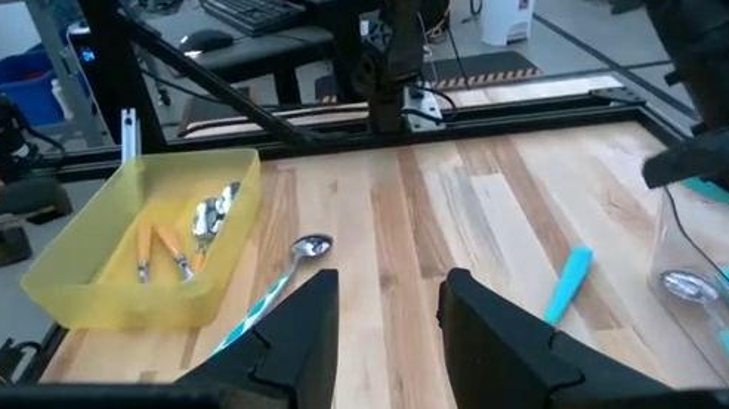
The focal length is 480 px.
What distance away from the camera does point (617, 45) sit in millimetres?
3415

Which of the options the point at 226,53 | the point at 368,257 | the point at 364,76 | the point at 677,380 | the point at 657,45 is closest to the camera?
the point at 677,380

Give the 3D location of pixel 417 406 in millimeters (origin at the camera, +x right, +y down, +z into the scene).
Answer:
(41, 158, 373)

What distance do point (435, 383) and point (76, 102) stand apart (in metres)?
2.289

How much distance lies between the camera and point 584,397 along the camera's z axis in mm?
56

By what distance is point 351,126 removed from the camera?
0.777 meters

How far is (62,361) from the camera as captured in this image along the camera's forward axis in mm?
439

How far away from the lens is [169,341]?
0.450 meters

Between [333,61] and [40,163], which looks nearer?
[40,163]

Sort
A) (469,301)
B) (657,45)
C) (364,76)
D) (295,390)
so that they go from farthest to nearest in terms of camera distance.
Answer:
1. (657,45)
2. (364,76)
3. (469,301)
4. (295,390)

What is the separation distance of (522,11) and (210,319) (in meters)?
3.695

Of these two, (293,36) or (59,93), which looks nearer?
(293,36)

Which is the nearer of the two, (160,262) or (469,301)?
(469,301)

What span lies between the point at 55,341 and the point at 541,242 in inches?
20.01

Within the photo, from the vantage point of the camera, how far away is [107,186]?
580 millimetres

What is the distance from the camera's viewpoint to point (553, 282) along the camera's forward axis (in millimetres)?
470

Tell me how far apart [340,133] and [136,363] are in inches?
17.66

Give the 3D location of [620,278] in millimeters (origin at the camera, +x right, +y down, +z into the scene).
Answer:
(244, 71, 467)

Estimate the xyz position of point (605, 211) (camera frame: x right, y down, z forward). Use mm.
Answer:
(272, 9, 554)

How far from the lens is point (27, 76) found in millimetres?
2322

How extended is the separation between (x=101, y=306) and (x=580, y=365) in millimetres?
479

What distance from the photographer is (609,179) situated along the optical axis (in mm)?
607

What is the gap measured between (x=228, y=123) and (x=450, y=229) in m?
0.469
